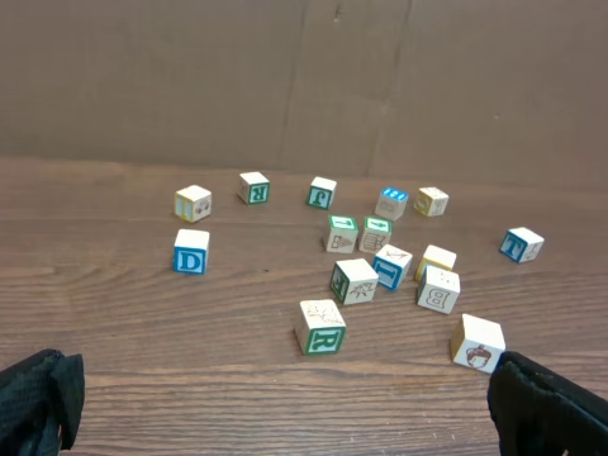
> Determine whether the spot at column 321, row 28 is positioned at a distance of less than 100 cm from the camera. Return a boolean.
True
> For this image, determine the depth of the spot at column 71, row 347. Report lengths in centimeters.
The depth is 28.6 cm.
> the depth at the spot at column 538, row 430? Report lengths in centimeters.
Estimated at 8.1 cm.
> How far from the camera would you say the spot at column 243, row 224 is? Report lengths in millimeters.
Depth: 478 mm.
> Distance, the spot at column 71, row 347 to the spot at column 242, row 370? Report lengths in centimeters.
My estimate is 12.6 cm.
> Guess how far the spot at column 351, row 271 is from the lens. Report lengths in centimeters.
Maybe 38.1 cm.
